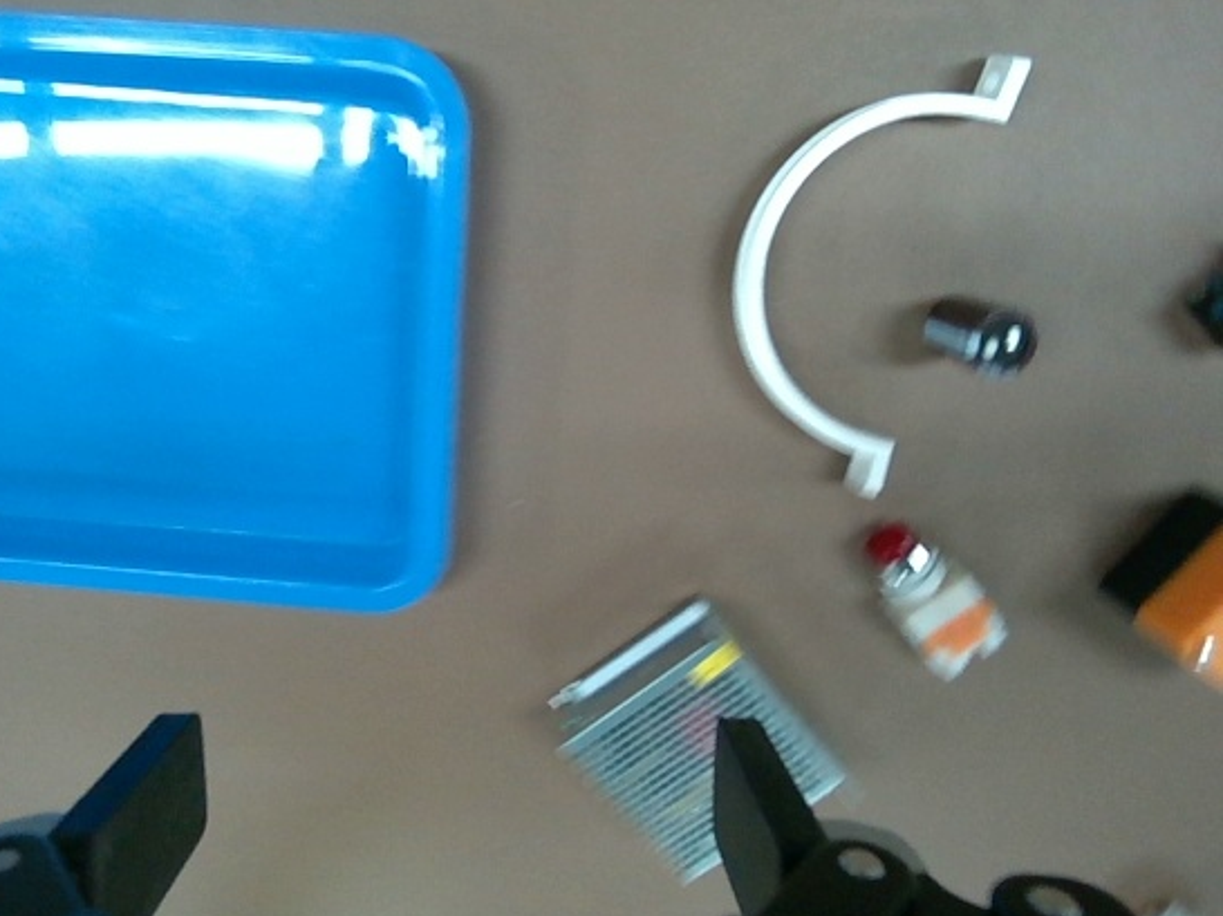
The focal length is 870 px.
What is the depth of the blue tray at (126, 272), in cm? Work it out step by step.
True size ≈ 26.2 cm
Opposite edges: (102, 584), (133, 23)
Size in the image = √((133 - 102)² + (584 - 23)²) = 562 px
Distance = focal length × true size / size in the image = 870 × 26.2 / 562 = 40.6 cm
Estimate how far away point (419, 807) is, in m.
0.503
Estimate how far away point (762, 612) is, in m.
0.459
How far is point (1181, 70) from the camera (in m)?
0.376
